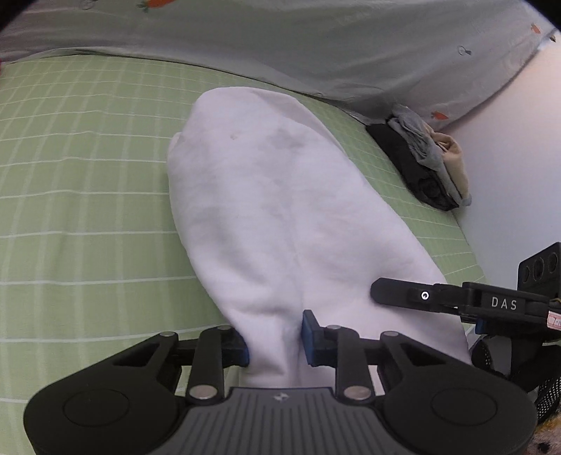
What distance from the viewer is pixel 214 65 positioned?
42.6cm

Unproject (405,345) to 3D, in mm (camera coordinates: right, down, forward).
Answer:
(45, 32, 82)

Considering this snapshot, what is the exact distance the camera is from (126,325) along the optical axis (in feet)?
0.58

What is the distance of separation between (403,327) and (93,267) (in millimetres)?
243

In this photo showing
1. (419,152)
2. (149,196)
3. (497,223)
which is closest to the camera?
(149,196)

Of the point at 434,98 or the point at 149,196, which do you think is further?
the point at 434,98

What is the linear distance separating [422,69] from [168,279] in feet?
2.51

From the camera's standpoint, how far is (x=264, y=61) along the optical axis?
471 millimetres

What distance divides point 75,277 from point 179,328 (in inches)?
3.96

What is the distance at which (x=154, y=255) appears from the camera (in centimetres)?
21.5

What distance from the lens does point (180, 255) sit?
0.751ft

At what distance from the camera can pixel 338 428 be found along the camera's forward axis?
4.8 cm

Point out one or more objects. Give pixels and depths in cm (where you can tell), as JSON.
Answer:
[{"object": "green checked bed", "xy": [80, 196], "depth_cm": 19.7}, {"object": "white garment", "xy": [266, 217]}, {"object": "grey carrot-print quilt", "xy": [315, 45], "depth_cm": 44.8}]

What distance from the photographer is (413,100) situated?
605 mm

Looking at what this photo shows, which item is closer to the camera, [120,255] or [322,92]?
[120,255]

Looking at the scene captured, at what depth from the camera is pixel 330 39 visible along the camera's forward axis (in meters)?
0.43

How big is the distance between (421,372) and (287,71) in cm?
64.8

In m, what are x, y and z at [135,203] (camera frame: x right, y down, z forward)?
(-0.142, -0.052, 0.227)
